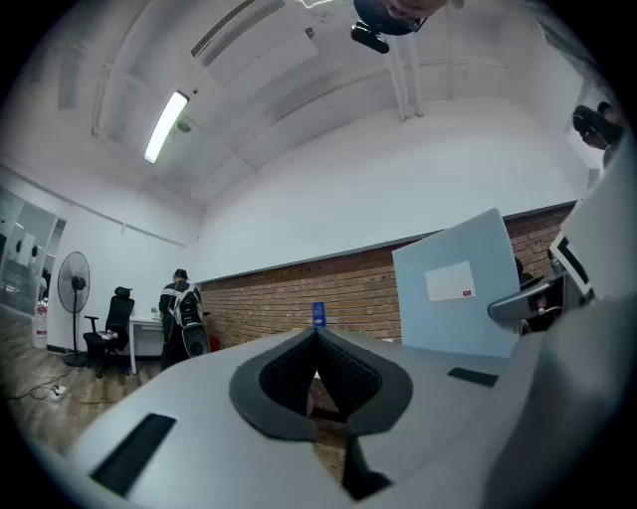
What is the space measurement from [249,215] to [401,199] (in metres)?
1.79

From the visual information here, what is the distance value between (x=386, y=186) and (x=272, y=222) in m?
1.20

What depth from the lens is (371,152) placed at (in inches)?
48.73

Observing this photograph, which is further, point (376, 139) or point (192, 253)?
point (192, 253)

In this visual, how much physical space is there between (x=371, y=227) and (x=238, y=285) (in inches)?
69.69

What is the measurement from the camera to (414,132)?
1.07 m

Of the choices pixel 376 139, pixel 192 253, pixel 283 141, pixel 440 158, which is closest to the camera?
pixel 440 158

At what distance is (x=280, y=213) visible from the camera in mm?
1584

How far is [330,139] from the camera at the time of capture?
5.118 ft

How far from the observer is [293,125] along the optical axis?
5.183ft

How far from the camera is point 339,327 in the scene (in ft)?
3.65

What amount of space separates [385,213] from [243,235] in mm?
1675

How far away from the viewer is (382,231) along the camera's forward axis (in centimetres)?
101.8

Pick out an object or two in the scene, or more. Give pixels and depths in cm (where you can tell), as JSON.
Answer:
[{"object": "folder", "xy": [460, 287]}, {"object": "file holder", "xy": [317, 314], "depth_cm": 103.6}]

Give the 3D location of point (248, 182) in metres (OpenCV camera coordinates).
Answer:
(-1.151, -1.192, 2.209)

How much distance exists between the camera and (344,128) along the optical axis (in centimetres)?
151.5

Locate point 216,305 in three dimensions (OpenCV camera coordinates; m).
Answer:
(-1.582, 0.800, 2.014)

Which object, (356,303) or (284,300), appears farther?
(284,300)
